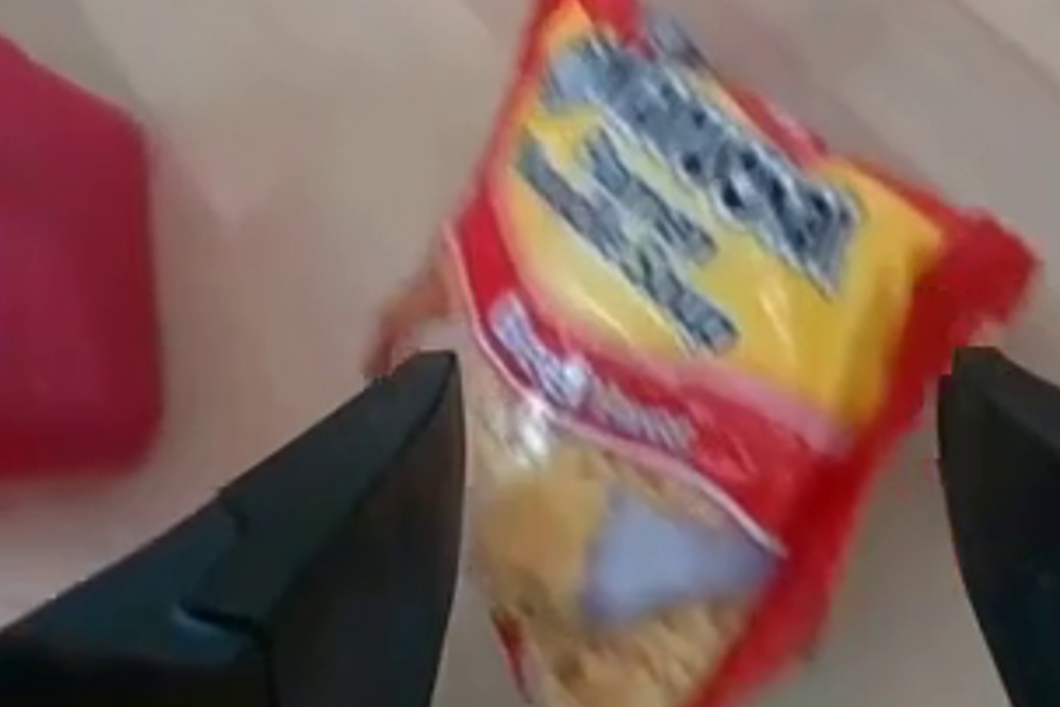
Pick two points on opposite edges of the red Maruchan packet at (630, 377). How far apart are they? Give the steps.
Physical size ≈ 10.1 cm
Opposite edges: (490, 605), (790, 120)
Size in pixels = √((790 - 490)² + (605 - 120)²) = 570 px
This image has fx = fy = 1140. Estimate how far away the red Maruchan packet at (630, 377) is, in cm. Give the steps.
Distance = focal length · physical size / size in pixels = 1140 · 10.1 / 570 = 20.2 cm
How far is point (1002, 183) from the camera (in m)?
0.232
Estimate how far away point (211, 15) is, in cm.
34.4
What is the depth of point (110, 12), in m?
0.364
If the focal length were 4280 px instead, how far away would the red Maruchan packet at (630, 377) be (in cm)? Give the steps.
Distance = focal length · physical size / size in pixels = 4280 · 10.1 / 570 = 75.8 cm
